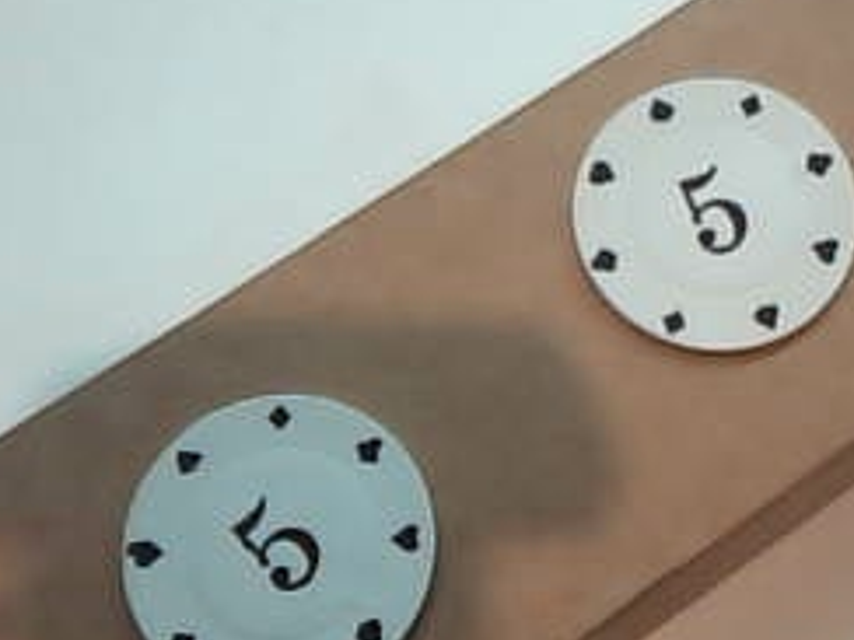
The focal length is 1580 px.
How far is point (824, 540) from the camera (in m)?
0.269
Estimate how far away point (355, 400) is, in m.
0.206
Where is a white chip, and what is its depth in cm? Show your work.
Location: (281, 519)
Edges: (124, 552), (432, 552)
Size in pixels = 432 - 124 = 308 px
Actual size ≈ 3.8 cm
Depth = focal length * actual size / size in pixels = 1580 * 3.8 / 308 = 19.5 cm
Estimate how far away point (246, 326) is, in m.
0.208
